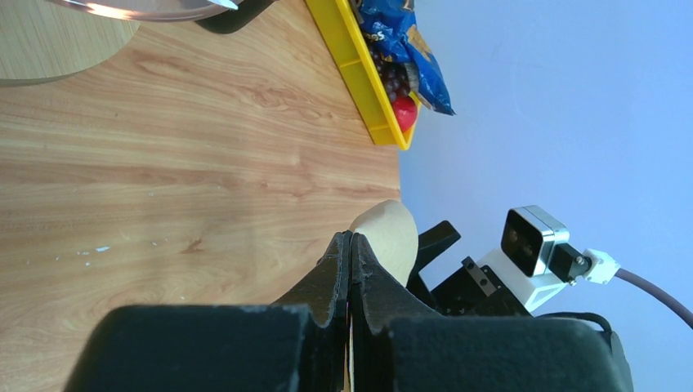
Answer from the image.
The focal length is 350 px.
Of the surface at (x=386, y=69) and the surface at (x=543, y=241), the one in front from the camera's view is the surface at (x=543, y=241).
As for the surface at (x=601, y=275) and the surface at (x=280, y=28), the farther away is the surface at (x=280, y=28).
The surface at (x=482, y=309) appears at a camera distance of 25.2cm.
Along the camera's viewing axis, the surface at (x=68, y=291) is 23.1cm out.
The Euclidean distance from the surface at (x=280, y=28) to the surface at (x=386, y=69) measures 19.2cm.
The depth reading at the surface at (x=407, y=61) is 55.4cm.
